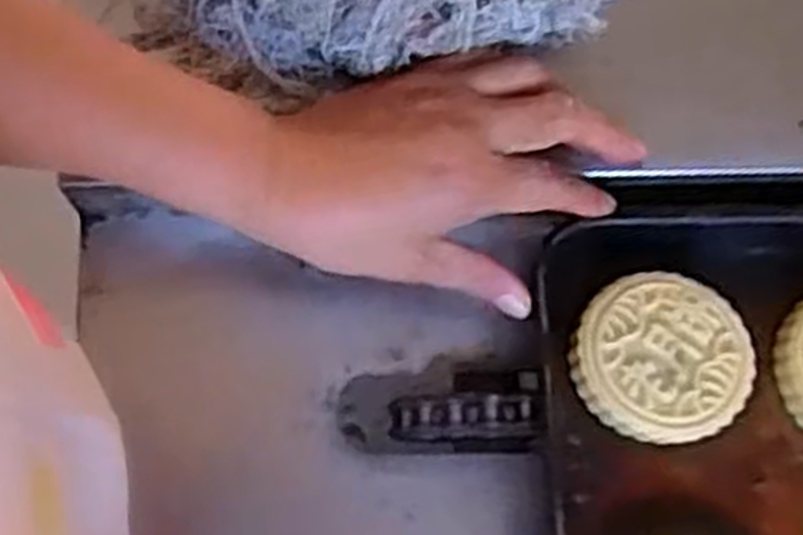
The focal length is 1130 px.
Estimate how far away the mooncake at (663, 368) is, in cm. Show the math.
Endpoints: (568, 358), (756, 358)
Physical size ≈ 8.1 cm
Size in pixels = 756 - 568 = 188 px
Distance = focal length × physical size / size in pixels = 1130 × 8.1 / 188 = 48.7 cm
